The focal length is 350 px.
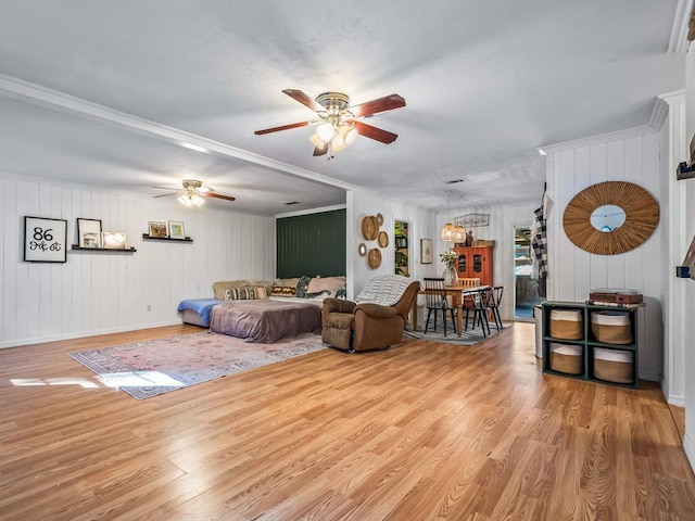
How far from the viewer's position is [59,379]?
139 inches

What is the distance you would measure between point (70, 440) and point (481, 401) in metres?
2.97

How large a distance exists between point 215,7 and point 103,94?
1.49 metres

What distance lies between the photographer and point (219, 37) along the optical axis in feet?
6.81

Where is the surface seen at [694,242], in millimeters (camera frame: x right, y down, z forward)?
(1765, -91, 1804)

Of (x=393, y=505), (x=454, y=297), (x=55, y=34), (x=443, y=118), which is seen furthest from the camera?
(x=454, y=297)

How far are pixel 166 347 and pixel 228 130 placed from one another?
10.4 feet

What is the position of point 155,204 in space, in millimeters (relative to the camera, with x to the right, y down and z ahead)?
(-3677, -1073, 6801)

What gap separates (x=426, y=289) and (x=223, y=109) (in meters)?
4.05

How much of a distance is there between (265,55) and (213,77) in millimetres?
494

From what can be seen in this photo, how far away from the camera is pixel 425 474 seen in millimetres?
1895

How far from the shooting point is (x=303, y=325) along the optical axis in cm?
584

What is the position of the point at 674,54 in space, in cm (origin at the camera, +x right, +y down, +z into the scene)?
(212, -133, 230)

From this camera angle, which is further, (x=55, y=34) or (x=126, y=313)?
(x=126, y=313)

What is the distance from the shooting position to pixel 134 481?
6.04 ft

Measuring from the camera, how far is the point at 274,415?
2662 millimetres

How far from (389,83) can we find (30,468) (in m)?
3.27

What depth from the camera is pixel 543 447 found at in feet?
7.08

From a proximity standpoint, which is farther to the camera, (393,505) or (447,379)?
(447,379)

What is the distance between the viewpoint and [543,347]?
3680 millimetres

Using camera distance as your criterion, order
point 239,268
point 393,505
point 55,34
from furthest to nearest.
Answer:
point 239,268
point 55,34
point 393,505

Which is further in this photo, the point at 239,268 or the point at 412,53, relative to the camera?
the point at 239,268

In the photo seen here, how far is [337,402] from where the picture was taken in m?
2.92
